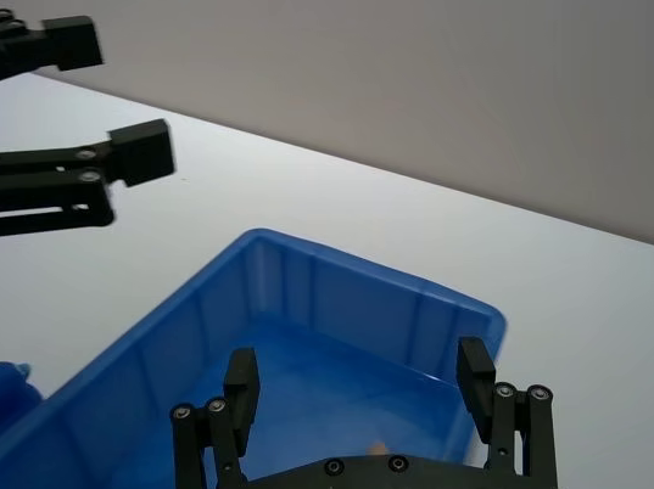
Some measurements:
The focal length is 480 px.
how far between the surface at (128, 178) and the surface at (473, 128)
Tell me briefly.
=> Close to 41.0 cm.
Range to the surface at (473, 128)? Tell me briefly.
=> Roughly 49.3 cm.
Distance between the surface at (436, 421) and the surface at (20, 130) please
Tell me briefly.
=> Close to 59.9 cm.
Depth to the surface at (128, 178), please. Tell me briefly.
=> About 16.0 cm.
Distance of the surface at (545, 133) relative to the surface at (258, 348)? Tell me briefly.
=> Roughly 34.2 cm in a straight line.
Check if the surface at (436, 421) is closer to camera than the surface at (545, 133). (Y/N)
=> Y.
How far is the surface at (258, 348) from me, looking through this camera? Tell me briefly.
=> 33.7 cm, roughly.
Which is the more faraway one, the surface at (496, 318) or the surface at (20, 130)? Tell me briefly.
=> The surface at (20, 130) is farther.
